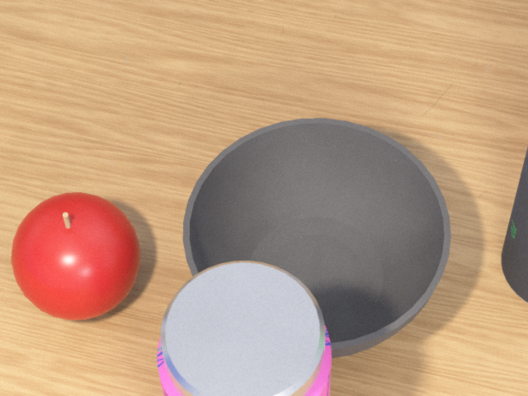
| range to the bowl at (327, 222) (centimetres) | 71 |
| sensor-to-spot at (19, 98) distance (centimetres) | 76 |
| distance the spot at (19, 98) to the bowl at (327, 222) (centimetres) | 18 |
| estimated depth of the spot at (235, 235) (centimetres) | 70 |
| the spot at (398, 260) camera depth (centimetres) | 69 |
| camera depth of the spot at (82, 348) (centimetres) | 68 |
| the spot at (312, 43) range from camera (centimetres) | 77 |
| the spot at (216, 161) range from camera (centimetres) | 68 |
